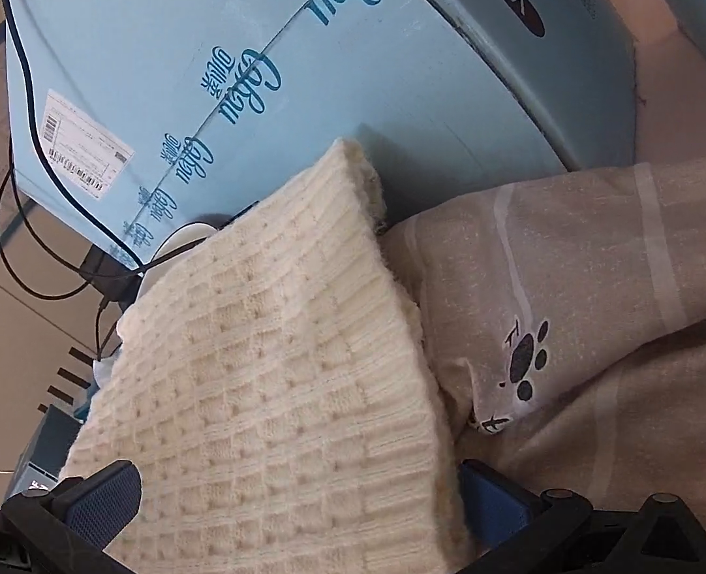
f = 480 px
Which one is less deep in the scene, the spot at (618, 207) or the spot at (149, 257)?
spot at (618, 207)
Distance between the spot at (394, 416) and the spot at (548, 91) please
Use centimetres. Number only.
11.6
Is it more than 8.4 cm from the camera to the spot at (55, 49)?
yep
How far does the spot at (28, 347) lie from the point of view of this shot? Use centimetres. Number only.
147.4
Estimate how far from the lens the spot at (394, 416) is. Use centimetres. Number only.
13.8
